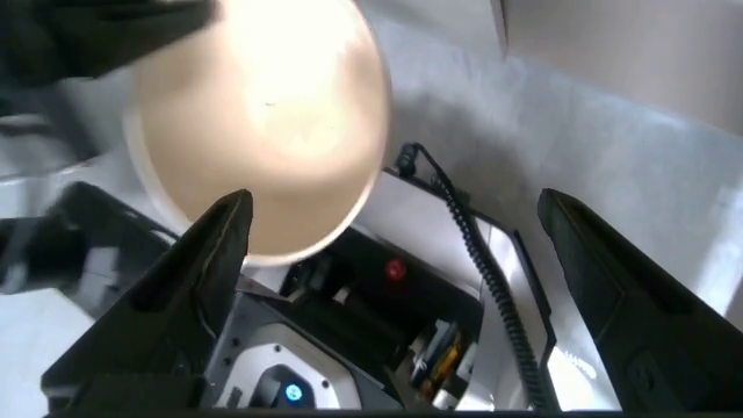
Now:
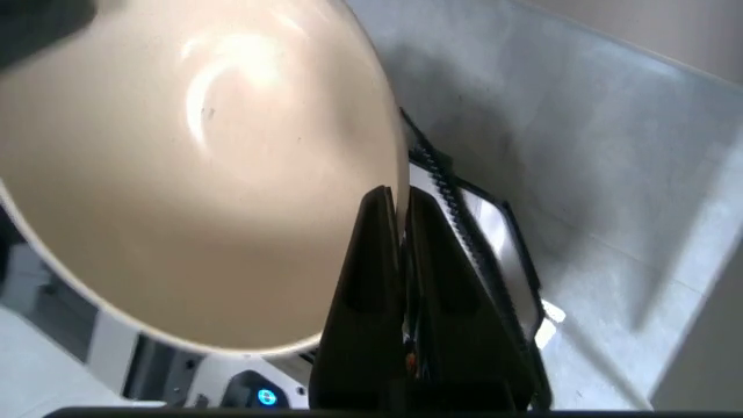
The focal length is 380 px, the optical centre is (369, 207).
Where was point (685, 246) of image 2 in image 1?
[698, 285]
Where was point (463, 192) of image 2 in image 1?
[476, 219]
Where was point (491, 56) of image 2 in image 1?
[506, 105]
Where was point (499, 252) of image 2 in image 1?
[510, 276]
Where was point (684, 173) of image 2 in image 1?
[692, 214]
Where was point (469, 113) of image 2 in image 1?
[486, 155]
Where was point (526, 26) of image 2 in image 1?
[537, 79]
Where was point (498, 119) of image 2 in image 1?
[512, 160]
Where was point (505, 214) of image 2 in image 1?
[516, 242]
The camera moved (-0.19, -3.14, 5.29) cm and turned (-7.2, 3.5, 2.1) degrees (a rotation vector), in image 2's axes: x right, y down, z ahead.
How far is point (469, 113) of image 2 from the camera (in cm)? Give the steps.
Same point in image 1: (486, 155)
Lens distortion: small
Without the rotation = (486, 155) rotated by (7.2, -3.5, -2.1) degrees = (461, 103)
Disparity in y = 103 - 113 = -10 px
Pixels from centre = 103 - 207 = -104 px
Depth = (focal length * move down - pixels from centre * move ahead) / disparity = (380 * (-3.14) - (-104) * 5.29) / (-10) = (-1193.2 - (-550.16)) / (-10) = -643.04 / (-10) = 64.3 cm
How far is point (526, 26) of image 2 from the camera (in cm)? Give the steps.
Same point in image 1: (537, 79)
Lens distortion: small
Without the rotation = (537, 79) rotated by (7.2, -3.5, -2.1) degrees = (512, 21)
Disparity in x = 512 - 526 = -14 px
Pixels from centre = 512 - 369 = 143 px
Depth = (focal length * move right - pixels from centre * move ahead) / disparity = (380 * (-0.19) - 143 * 5.29) / (-14) = (-72.2 - 756.47) / (-14) = -828.67 / (-14) = 59.2 cm
